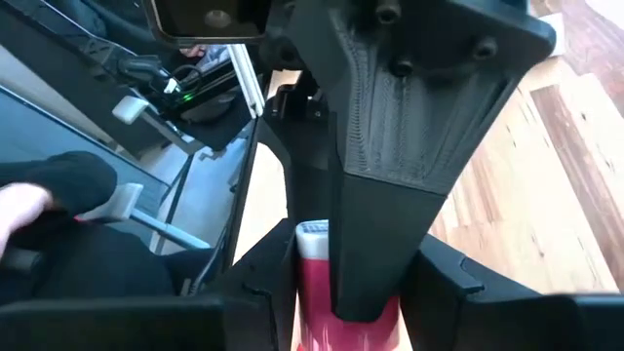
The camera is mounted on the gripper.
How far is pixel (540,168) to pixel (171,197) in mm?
Looks like 2211mm.
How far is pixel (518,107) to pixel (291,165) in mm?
Looks like 235mm.
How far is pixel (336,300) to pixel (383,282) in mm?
Looks like 13mm.
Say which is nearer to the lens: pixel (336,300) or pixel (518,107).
Pixel (336,300), by the look of it.
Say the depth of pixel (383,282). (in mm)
Looks like 79mm.
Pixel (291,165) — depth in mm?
Close to 135mm.
